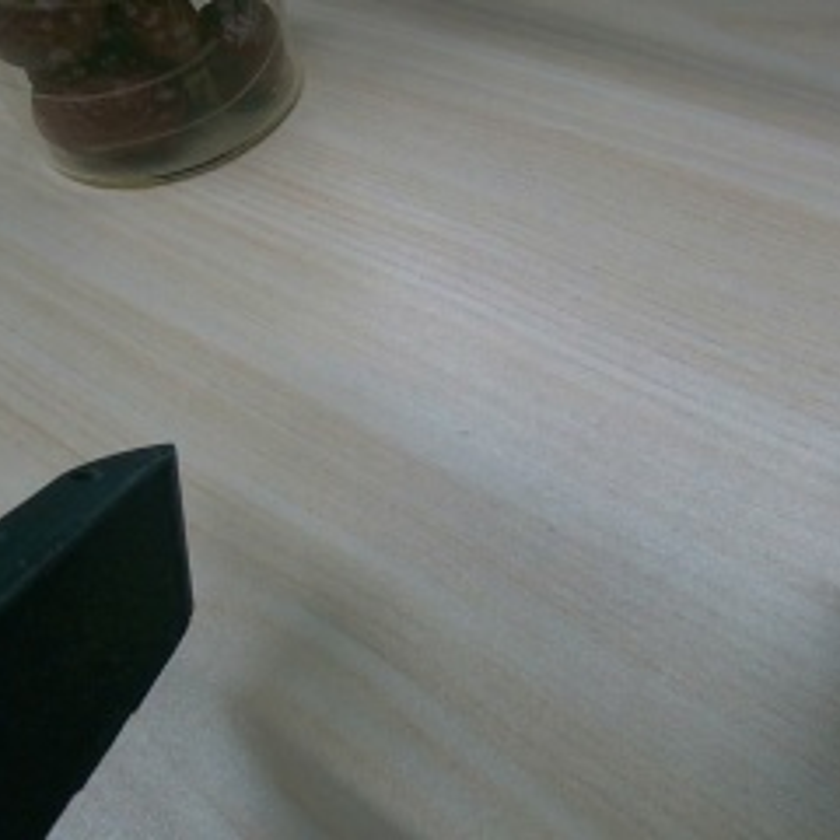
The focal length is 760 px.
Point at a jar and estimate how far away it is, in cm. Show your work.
Pixel: (152, 82)
Endpoints: (1, 92), (295, 92)
Apparent span = 295 - 1 = 294 px
Real span ≈ 5.9 cm
Distance from the camera = focal length * real span / apparent span = 760 * 5.9 / 294 = 15.3 cm
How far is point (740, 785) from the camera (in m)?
0.092
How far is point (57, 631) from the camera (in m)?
0.062
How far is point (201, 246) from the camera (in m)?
0.154
